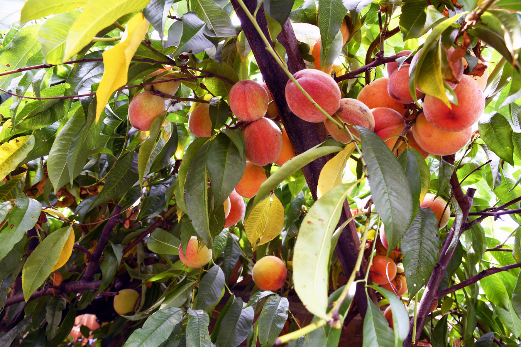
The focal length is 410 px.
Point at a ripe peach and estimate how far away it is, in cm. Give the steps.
Pixel: (458, 112)
Endpoints: (428, 122), (482, 93)
Apparent size = √((482 − 428)² + (122 − 93)²) = 61 px
True size ≈ 7.1 cm
Distance = focal length × true size ÷ apparent size = 410 × 7.1 ÷ 61 = 47.7 cm
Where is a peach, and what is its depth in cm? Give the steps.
Pixel: (438, 138)
Endpoints: (411, 130), (466, 144)
Apparent size = √((466 − 411)² + (144 − 130)²) = 57 px
True size ≈ 7.4 cm
Distance = focal length × true size ÷ apparent size = 410 × 7.4 ÷ 57 = 53.2 cm
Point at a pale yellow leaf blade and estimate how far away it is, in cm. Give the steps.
Pixel: (120, 61)
Endpoints: (96, 122), (141, 13)
Apparent size = √((141 − 96)² + (122 − 13)²) = 118 px
True size ≈ 10.6 cm
Distance = focal length × true size ÷ apparent size = 410 × 10.6 ÷ 118 = 36.8 cm
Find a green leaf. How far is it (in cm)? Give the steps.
Pixel: (317, 250)
Endpoints: (306, 308), (330, 190)
Apparent size = √((330 − 306)² + (308 − 190)²) = 120 px
True size ≈ 9.9 cm
Distance = focal length × true size ÷ apparent size = 410 × 9.9 ÷ 120 = 33.8 cm
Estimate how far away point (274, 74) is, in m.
0.56
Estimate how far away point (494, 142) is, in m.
0.59
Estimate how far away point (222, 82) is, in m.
0.61
